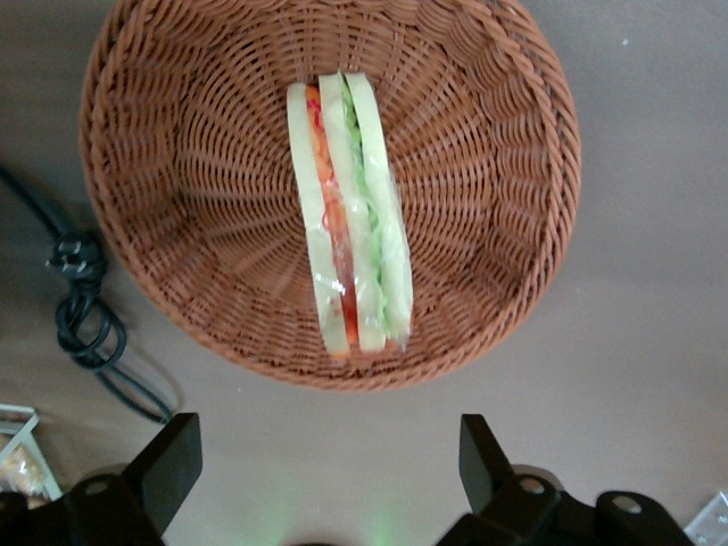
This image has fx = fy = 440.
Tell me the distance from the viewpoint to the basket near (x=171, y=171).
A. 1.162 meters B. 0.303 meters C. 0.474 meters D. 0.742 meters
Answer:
B. 0.303 meters
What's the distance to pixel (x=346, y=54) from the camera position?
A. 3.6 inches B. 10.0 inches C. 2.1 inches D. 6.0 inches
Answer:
B. 10.0 inches
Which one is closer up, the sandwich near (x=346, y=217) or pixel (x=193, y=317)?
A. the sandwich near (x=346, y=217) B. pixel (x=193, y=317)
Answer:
A. the sandwich near (x=346, y=217)
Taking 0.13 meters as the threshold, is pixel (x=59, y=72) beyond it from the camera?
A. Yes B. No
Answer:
A. Yes
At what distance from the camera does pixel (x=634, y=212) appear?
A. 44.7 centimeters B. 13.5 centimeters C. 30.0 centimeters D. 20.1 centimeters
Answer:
C. 30.0 centimeters
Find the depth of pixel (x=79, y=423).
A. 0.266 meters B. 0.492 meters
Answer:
B. 0.492 meters
